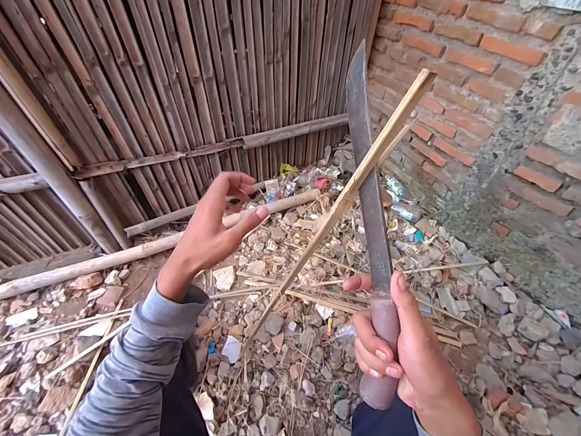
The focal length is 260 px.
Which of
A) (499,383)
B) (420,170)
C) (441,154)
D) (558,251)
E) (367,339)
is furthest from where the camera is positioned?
(420,170)

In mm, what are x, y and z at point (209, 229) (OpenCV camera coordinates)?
(-107, 15, 342)

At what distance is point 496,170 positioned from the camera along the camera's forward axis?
1.100 metres

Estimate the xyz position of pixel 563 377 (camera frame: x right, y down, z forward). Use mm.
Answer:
(1053, 613, 1003)

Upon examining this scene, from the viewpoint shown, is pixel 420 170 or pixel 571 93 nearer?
pixel 571 93

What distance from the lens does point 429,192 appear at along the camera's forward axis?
4.685ft

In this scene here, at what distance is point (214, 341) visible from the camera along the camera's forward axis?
3.410 feet

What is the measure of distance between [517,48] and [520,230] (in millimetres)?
715

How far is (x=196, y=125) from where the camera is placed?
1165 mm

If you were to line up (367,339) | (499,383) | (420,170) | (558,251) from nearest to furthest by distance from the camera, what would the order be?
1. (367,339)
2. (499,383)
3. (558,251)
4. (420,170)

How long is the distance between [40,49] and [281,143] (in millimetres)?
1014

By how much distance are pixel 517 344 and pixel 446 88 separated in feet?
3.739

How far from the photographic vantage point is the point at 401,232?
1.414 metres

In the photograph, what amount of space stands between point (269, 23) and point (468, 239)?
1362 mm

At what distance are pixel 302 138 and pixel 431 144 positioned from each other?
700 mm

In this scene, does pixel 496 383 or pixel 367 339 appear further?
pixel 496 383

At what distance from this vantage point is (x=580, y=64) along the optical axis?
0.805 meters

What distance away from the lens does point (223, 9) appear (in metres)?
0.953

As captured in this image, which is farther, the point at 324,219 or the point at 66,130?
the point at 324,219

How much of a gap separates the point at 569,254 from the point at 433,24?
1109 millimetres

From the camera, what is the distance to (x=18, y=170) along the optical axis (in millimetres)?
1000

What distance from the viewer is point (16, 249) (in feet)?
4.043

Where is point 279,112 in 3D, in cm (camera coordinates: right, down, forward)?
(-5.9, -54.5, 134.9)
